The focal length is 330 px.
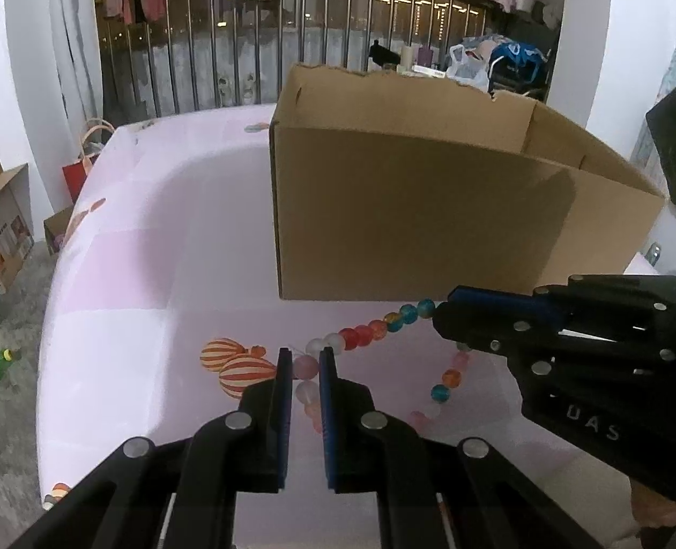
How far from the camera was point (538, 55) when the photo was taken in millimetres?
1181

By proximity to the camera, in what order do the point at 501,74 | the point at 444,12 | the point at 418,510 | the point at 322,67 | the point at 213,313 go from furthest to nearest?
the point at 444,12
the point at 501,74
the point at 322,67
the point at 213,313
the point at 418,510

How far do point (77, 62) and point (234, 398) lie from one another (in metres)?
1.34

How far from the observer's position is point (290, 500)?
123 millimetres

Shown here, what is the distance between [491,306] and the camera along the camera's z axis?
134mm

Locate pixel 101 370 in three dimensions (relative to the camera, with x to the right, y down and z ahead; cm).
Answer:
(-14.0, 5.8, 15.3)

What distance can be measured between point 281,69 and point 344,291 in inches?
88.59

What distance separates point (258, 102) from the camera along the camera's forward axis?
204.5cm

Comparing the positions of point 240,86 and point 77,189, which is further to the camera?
point 240,86

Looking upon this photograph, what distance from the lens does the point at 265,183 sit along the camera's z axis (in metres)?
0.31

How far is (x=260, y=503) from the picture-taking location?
0.12 meters

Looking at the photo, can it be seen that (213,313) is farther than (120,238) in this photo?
No

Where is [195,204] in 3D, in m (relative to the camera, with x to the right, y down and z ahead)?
(-0.131, -0.065, 0.281)

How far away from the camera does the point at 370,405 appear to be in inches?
3.39

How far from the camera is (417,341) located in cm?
19.3

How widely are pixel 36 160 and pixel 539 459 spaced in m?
1.34

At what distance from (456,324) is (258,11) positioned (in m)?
2.31
